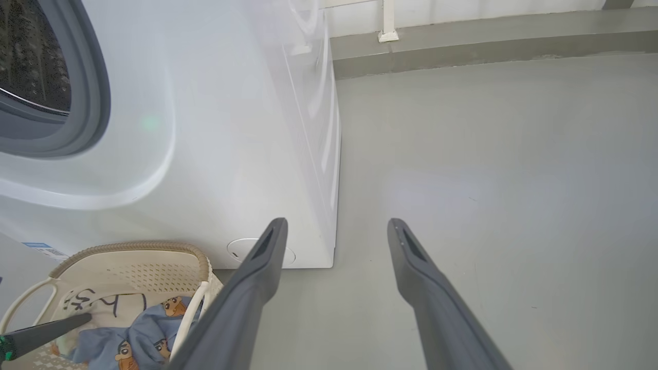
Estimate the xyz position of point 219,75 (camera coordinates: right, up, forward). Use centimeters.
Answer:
(-8.4, 8.2, 18.6)

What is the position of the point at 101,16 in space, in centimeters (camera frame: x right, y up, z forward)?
(-16.8, 12.4, 17.2)

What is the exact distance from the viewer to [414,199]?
0.521 m

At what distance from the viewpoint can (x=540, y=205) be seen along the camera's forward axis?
0.465 metres

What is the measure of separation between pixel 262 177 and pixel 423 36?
906mm

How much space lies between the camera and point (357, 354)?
35.5 centimetres

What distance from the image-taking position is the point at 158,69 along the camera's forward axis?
198 mm

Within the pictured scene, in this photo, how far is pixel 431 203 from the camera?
0.508 m

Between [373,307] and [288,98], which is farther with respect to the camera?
[373,307]

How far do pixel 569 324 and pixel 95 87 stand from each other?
62.2cm

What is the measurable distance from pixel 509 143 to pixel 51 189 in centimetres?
85.5

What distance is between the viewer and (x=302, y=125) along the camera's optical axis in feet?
0.854

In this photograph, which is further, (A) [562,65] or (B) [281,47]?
(A) [562,65]

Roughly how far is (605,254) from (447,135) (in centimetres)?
37.4

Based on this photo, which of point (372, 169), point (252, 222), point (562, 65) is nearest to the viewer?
point (252, 222)

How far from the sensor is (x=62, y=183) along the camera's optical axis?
0.317 m

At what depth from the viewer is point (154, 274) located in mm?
427

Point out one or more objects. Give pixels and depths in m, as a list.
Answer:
- washing machine (231, 128): 0.222 m
